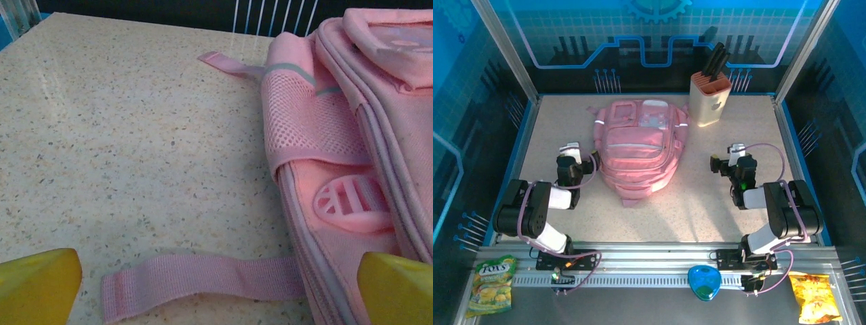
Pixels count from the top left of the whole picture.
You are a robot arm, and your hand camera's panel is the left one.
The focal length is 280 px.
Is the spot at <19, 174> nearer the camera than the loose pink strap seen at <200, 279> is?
no

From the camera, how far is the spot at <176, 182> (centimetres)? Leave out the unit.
20.8

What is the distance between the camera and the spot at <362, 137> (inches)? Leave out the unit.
6.3

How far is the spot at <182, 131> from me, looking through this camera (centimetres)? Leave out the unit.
24.7

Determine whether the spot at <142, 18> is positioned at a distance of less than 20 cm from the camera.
no

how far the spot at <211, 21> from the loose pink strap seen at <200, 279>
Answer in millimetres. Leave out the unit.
380

